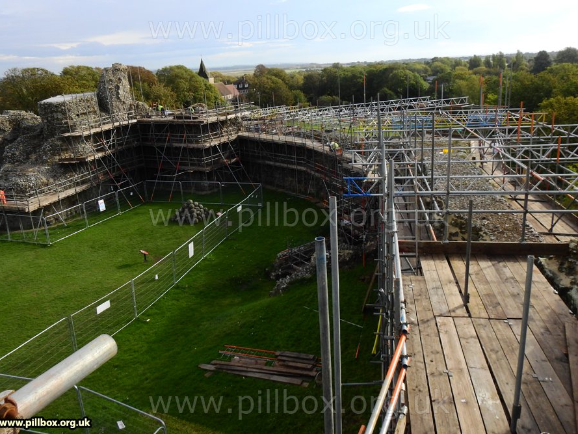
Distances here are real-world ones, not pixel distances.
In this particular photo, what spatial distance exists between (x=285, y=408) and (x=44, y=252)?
13680mm

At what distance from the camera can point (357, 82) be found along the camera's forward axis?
167ft

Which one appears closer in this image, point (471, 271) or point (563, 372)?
point (563, 372)

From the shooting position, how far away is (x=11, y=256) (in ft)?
59.7

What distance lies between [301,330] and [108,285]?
7.51 m

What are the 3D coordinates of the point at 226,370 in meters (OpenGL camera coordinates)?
(-1.48, -3.63, -10.58)

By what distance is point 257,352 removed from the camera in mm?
11123

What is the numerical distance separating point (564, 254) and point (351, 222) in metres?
9.76

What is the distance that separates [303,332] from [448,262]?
5536mm

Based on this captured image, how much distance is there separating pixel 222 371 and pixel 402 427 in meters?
7.35

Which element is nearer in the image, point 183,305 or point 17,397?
point 17,397

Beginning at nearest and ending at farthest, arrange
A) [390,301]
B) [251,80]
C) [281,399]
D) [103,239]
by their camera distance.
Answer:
[390,301] < [281,399] < [103,239] < [251,80]

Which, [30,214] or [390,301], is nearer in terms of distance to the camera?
[390,301]

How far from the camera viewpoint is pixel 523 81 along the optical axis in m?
34.9

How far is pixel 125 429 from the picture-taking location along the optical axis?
8317 millimetres

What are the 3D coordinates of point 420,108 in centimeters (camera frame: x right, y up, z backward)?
(708, 585, -2402)

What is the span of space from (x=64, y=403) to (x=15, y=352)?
272 cm

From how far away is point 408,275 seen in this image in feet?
22.9

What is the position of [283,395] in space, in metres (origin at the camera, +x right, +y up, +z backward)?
(-0.11, -3.81, -9.52)

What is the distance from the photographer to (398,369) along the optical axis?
16.3 feet

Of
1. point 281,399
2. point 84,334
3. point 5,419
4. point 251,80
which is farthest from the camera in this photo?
point 251,80

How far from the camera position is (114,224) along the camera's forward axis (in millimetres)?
21243

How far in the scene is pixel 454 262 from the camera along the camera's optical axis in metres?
7.01
